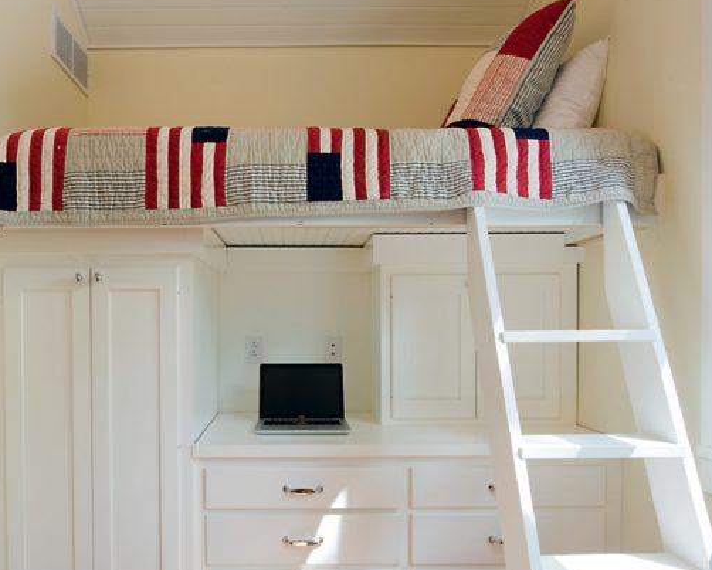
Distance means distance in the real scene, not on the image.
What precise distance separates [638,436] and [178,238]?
1.38m

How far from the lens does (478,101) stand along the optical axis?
1.93 metres

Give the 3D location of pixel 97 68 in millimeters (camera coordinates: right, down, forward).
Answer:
(-1141, -945, 2733)

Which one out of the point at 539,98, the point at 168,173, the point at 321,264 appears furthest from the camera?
the point at 321,264

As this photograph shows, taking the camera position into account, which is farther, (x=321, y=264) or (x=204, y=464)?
(x=321, y=264)

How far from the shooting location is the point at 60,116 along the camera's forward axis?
2.41 meters

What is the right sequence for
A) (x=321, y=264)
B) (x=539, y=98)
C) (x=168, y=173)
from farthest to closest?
(x=321, y=264)
(x=539, y=98)
(x=168, y=173)

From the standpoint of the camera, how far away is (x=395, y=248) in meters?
2.23

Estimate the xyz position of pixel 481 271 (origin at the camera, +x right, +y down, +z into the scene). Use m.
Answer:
(0.31, -0.03, 1.56)

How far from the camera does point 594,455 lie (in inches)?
53.1

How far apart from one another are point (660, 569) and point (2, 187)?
1.85 m

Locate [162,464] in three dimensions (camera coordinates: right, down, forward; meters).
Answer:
(-0.59, 0.55, 1.82)

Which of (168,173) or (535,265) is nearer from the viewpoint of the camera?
(168,173)

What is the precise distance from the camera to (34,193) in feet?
5.40

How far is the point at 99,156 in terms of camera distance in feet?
5.47

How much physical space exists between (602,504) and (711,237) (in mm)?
897

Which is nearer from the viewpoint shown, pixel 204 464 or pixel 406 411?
pixel 204 464

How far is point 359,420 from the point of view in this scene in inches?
91.7

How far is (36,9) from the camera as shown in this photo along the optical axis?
7.28 ft

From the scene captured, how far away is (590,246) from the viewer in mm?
2168

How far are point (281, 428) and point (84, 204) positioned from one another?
0.94m

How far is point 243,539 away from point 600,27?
2.00 m

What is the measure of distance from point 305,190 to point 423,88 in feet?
4.53
